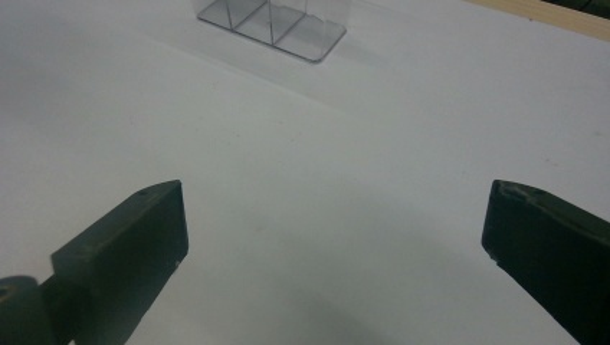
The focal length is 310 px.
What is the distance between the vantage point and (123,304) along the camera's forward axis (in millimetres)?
65

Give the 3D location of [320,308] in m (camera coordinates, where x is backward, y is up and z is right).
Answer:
(-0.153, -0.067, 0.008)

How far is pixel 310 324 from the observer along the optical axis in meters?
0.149

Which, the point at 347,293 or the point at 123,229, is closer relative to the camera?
the point at 123,229

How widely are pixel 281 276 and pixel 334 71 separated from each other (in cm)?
16.2

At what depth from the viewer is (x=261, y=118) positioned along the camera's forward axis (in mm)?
218

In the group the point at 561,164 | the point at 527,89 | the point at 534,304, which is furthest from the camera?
the point at 527,89

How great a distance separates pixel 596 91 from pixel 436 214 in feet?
0.598

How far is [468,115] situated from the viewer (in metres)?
0.224

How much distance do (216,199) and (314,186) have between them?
5.8 centimetres

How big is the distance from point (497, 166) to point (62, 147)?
0.921 feet

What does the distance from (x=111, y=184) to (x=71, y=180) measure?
0.083ft

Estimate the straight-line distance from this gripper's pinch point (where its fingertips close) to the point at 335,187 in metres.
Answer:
0.078

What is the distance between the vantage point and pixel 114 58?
0.815ft

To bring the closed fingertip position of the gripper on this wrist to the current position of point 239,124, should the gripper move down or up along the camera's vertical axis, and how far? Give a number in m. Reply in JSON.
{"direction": "up", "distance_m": 0.039}

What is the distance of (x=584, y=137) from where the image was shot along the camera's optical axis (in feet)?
0.705

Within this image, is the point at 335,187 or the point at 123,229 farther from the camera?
the point at 335,187

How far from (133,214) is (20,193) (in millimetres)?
169

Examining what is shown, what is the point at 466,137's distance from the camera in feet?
0.698

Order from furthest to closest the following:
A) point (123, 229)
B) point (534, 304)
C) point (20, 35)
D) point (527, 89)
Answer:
point (20, 35) > point (527, 89) > point (534, 304) > point (123, 229)

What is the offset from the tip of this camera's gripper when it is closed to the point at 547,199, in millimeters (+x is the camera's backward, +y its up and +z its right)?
(40, 0, 48)

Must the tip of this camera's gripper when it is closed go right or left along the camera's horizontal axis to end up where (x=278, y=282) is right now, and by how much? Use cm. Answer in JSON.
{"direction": "left", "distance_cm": 2.2}

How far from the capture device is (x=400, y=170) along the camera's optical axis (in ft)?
0.647

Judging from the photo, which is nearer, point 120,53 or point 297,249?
point 297,249

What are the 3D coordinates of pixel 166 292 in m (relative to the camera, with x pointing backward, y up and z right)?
(-0.155, -0.060, -0.069)

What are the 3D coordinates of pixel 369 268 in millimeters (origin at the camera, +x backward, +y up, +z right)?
(-164, -51, 34)

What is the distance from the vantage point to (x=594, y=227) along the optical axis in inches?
2.45
